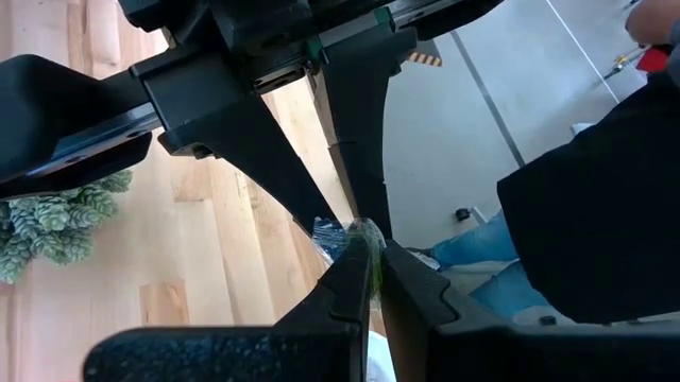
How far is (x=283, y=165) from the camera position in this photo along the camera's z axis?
0.328ft

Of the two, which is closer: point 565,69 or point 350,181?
point 350,181

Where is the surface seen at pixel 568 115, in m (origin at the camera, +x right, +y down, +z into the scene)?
(1.702, -0.597, 2.568)

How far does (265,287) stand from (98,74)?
1.153 ft

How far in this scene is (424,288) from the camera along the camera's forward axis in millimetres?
72

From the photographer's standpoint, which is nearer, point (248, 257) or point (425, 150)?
point (248, 257)

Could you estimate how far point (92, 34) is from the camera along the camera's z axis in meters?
0.467

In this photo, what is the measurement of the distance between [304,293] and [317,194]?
0.338 m

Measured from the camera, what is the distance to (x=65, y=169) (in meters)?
0.115

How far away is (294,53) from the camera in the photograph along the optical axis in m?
0.106

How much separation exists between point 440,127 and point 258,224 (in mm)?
1703

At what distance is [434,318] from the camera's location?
0.199 ft

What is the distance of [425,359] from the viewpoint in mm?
62

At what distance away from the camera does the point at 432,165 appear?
1.792m

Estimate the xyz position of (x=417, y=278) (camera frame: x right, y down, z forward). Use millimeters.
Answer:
(17, 19, 77)

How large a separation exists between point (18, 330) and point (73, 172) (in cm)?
30.2

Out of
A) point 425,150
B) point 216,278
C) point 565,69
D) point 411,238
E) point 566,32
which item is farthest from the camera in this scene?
point 566,32

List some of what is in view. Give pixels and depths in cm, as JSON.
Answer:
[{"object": "green candy", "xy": [371, 246], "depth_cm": 9.9}]
